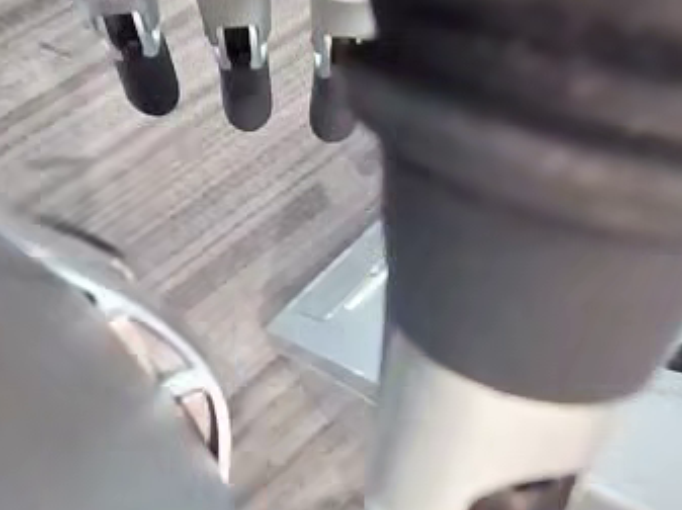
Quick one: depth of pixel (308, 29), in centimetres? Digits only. 63.1
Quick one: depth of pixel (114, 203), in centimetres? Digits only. 56.1
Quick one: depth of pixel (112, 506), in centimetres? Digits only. 13.1
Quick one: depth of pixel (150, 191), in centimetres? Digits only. 57.4
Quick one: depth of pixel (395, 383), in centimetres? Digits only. 7.4
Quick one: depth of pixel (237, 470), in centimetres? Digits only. 62.4
